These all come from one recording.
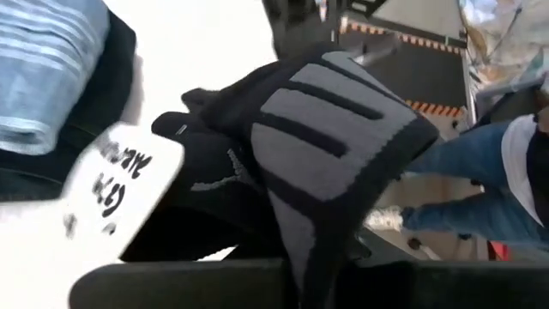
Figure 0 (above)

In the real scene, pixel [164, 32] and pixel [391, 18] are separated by 67 inches, point to point.
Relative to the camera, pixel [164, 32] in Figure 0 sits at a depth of 19 inches.
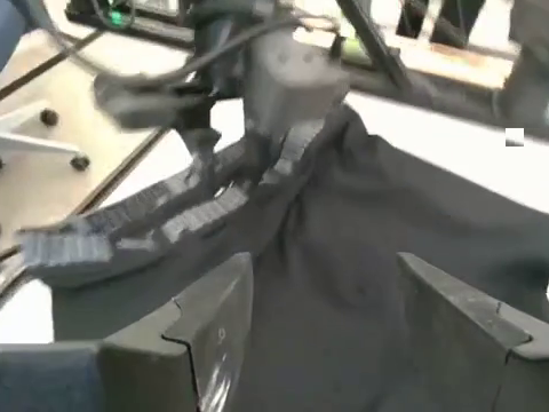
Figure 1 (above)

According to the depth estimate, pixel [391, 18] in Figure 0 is 69 inches from the camera.
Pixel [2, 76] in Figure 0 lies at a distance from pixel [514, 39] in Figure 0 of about 96 inches.
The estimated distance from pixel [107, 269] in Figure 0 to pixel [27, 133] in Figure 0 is 12 inches.
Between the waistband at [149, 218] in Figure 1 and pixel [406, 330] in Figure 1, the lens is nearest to pixel [406, 330] in Figure 1.
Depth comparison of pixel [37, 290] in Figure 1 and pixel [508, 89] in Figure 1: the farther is pixel [508, 89] in Figure 1.
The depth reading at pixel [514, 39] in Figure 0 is 70 inches.
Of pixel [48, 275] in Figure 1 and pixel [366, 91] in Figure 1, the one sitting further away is pixel [366, 91] in Figure 1.
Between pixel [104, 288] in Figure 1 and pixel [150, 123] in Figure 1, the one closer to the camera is pixel [150, 123] in Figure 1.
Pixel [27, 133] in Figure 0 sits 10 inches from the camera.
